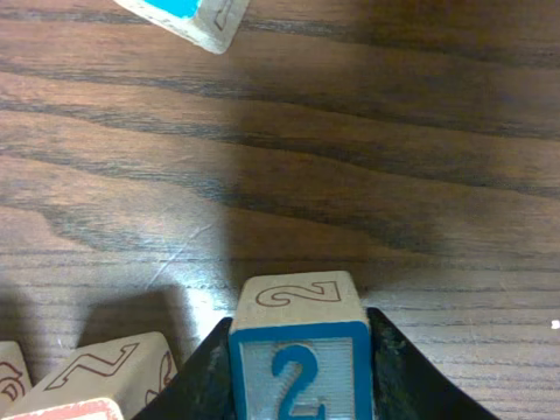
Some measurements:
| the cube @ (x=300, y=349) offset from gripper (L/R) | 0.1 inches right |
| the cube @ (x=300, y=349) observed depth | 3.1 inches |
